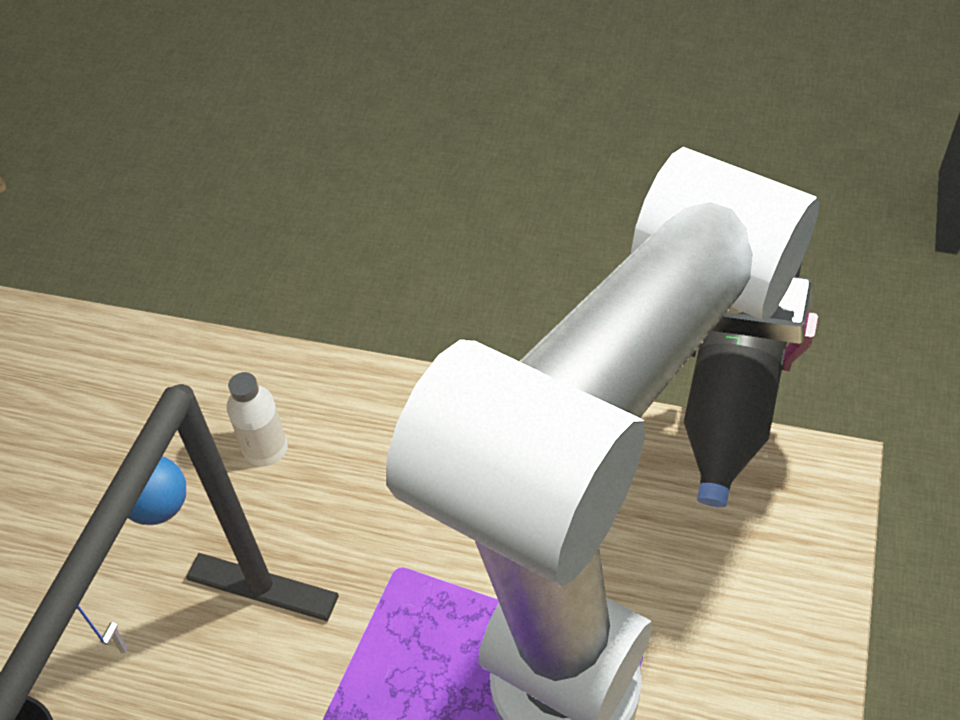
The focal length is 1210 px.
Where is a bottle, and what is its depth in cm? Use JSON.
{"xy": [255, 421], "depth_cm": 128.2}
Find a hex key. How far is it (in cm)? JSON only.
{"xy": [115, 635], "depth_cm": 96.3}
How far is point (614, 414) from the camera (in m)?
0.701
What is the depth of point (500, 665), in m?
1.070
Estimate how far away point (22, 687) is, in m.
0.832
